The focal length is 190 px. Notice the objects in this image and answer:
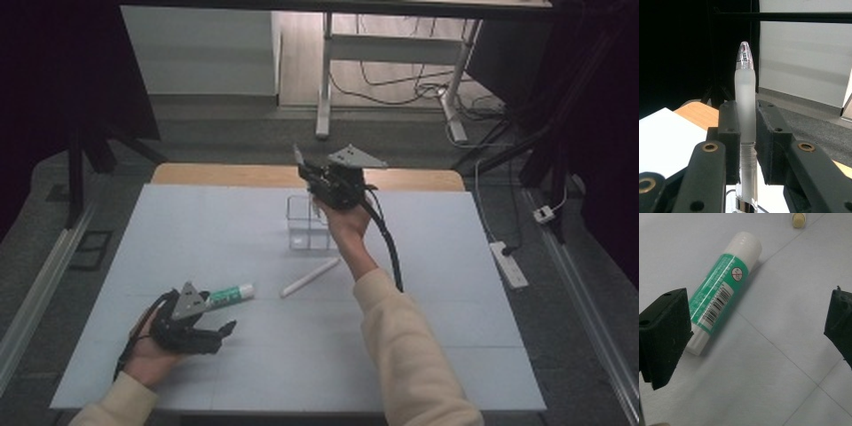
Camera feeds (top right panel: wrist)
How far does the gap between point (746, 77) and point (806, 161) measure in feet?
0.155

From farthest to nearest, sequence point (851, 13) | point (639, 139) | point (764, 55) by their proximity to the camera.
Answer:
1. point (764, 55)
2. point (851, 13)
3. point (639, 139)

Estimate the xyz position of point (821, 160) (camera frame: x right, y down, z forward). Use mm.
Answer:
(25, 18, 65)

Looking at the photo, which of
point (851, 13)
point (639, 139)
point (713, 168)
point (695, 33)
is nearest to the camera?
point (713, 168)

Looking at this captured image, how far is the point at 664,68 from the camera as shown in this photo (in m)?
1.086

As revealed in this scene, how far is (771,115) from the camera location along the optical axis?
0.291ft

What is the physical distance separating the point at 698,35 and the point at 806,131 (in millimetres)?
1001

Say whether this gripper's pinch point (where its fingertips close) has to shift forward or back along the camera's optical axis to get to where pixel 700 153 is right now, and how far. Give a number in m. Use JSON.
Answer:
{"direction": "back", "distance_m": 0.048}

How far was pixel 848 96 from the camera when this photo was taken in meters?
1.641

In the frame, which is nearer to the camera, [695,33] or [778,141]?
[778,141]

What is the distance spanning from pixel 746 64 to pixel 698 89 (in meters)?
1.332

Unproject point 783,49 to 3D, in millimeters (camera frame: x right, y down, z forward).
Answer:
(298, -459, 1576)

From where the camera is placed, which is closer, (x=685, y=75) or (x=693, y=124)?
(x=693, y=124)

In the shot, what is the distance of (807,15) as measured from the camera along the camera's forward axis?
832 mm

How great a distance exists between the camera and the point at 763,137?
0.084 m

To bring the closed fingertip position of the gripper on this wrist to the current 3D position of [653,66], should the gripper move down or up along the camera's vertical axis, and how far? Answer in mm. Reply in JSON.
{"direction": "up", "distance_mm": 230}

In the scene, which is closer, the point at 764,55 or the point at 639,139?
the point at 639,139

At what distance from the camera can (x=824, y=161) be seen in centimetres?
6.4

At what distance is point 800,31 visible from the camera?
144.3 cm

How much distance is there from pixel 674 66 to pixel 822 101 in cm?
116.1

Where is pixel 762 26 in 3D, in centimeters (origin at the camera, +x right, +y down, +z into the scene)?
(13.7, -65.3, 158.1)

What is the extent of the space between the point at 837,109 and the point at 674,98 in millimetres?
1220

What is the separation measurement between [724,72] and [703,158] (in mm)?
1365

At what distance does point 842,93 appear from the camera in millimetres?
1487

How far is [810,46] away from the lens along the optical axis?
1.453 m

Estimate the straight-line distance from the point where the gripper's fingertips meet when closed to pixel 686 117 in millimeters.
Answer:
407

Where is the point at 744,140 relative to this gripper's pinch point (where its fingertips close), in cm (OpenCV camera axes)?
(0.1, 1.1, -1.6)
